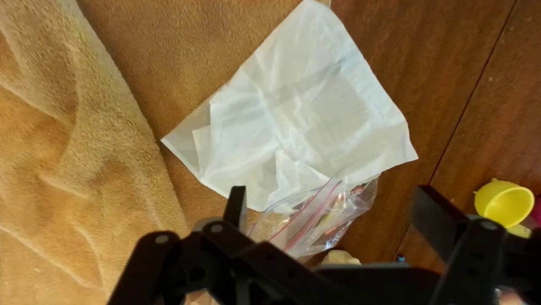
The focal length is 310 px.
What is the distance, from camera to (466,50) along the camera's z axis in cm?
30.1

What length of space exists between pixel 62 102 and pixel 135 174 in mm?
95

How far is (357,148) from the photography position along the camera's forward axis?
0.323 meters

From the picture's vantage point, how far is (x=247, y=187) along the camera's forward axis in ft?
1.091

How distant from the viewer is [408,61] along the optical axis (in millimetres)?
302

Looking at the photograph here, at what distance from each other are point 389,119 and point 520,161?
18.2 cm

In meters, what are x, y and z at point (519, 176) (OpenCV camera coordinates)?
(0.296, 0.026, 0.373)

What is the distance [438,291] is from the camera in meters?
0.076

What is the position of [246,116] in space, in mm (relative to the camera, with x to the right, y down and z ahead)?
(-26, -38, 307)

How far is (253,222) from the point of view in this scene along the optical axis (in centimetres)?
35.1

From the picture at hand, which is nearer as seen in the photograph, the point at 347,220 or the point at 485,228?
the point at 485,228

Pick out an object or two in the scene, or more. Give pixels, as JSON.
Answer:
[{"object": "clear bag", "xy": [313, 220]}]

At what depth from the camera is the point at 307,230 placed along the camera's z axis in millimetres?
342

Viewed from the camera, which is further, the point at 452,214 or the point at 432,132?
the point at 432,132

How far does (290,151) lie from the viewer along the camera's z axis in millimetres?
318

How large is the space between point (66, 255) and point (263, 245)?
379mm

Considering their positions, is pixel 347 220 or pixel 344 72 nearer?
pixel 344 72

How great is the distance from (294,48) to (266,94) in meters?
0.049
